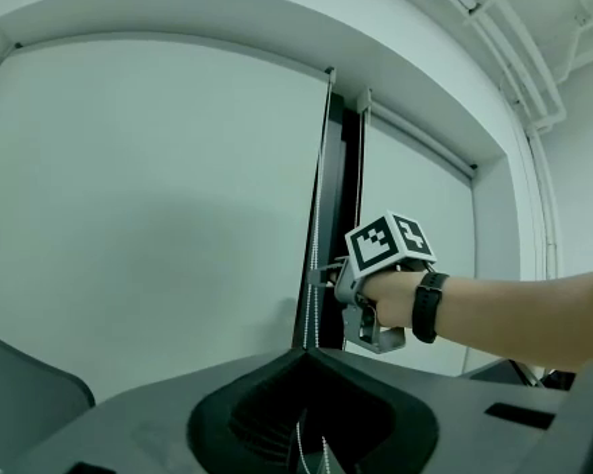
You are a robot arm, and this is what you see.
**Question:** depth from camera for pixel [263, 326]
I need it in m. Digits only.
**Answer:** 0.374

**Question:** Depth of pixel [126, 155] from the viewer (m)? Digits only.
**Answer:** 0.332

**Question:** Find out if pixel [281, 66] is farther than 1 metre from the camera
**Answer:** no

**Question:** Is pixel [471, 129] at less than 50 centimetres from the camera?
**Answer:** no

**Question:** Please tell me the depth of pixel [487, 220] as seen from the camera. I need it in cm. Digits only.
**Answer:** 72.0

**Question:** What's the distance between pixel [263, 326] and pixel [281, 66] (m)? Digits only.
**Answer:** 0.664

